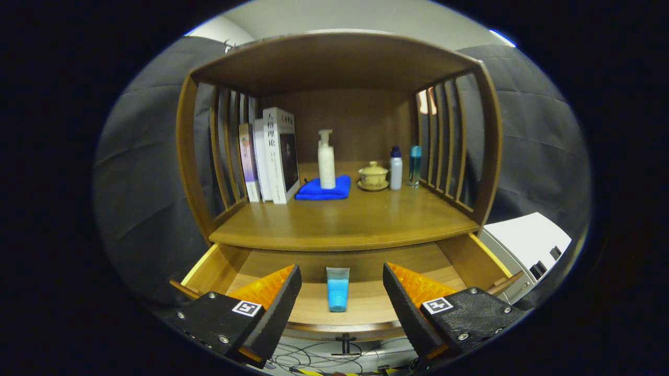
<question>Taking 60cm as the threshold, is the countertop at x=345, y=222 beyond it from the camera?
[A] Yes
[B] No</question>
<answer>B</answer>
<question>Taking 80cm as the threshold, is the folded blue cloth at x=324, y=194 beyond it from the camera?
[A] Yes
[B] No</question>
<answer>B</answer>
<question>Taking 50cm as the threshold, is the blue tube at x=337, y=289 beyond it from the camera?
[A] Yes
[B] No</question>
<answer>B</answer>
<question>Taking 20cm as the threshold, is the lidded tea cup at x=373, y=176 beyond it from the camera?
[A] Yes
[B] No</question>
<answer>A</answer>
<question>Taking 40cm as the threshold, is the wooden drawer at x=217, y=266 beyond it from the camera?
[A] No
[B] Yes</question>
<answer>A</answer>
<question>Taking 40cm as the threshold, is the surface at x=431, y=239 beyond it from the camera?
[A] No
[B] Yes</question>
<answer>A</answer>
